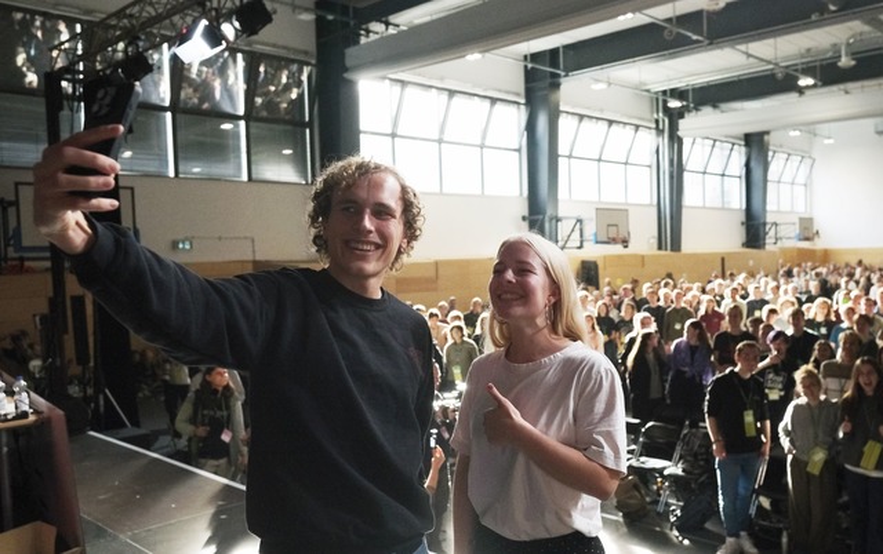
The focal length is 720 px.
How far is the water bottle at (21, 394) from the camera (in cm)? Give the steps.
Edge pixels: (18, 376), (25, 417)
Actual size: about 26.7 cm
Apparent size = sqrt((25 - 18)^2 + (417 - 376)^2) = 42 px
Depth = focal length * actual size / apparent size = 720 * 26.7 / 42 = 457.7 cm
